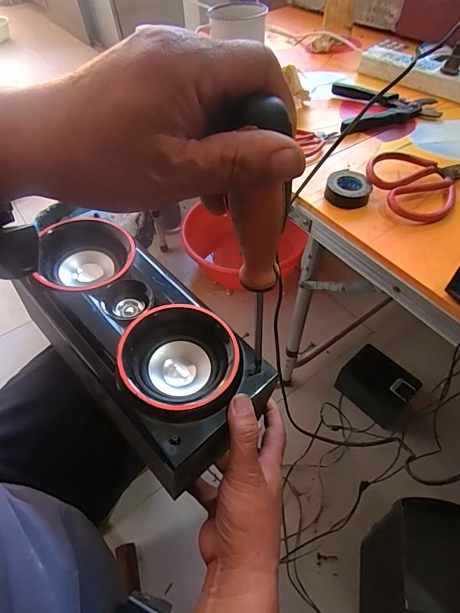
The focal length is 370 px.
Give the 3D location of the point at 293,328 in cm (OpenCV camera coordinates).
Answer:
(12.6, 4.4, 73.8)

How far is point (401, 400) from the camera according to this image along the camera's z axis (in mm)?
769

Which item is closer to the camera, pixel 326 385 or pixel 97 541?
pixel 97 541

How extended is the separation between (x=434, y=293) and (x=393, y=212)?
0.386 feet

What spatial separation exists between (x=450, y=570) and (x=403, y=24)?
912mm

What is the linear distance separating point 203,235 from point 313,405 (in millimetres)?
624

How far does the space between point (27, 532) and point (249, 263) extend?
22.3 centimetres

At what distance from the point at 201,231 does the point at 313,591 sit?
36.67 inches

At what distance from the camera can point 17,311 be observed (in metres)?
1.08

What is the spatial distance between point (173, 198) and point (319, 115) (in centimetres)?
51.6

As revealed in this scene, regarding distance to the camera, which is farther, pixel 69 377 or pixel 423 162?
pixel 423 162

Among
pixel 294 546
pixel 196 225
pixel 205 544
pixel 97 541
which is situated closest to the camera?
pixel 205 544

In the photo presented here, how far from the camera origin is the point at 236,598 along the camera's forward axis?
24.8cm

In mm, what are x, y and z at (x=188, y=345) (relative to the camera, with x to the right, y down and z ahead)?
(-39, 37, 348)

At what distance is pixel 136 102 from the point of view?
14.8 centimetres

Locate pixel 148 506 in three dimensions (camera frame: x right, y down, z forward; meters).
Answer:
(-0.161, 0.396, 0.740)

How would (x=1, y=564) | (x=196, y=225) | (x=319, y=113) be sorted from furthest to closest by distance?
(x=196, y=225)
(x=319, y=113)
(x=1, y=564)

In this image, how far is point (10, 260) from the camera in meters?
0.23

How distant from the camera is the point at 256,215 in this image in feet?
0.64

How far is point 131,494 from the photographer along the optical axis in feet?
2.49

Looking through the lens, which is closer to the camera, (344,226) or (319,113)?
(344,226)

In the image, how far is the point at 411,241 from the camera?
0.41 metres

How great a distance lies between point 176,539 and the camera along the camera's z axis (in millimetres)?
685
